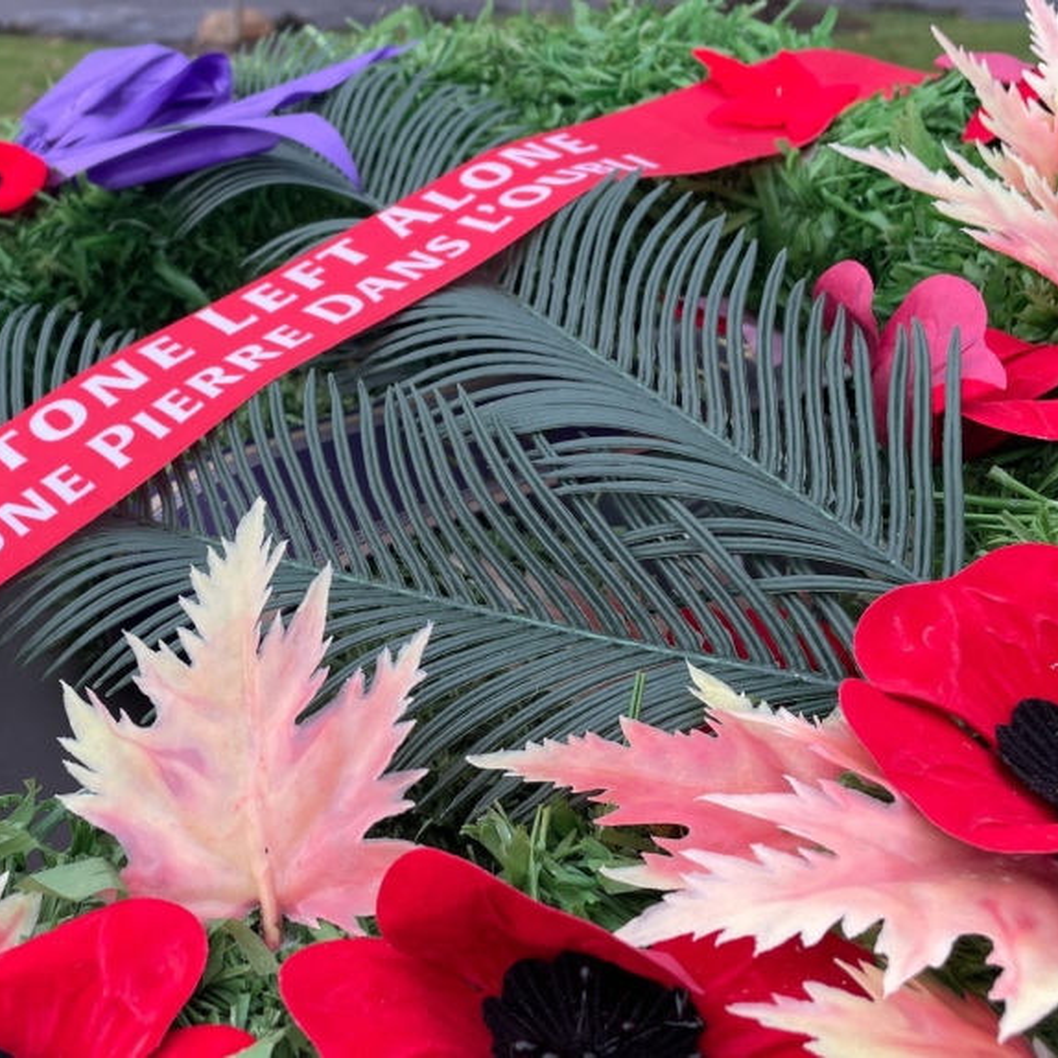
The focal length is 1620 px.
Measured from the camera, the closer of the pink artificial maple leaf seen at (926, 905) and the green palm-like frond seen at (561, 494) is the pink artificial maple leaf.
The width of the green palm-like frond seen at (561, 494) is 11.4 cm.
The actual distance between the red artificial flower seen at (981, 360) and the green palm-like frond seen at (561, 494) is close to 10.9 cm.
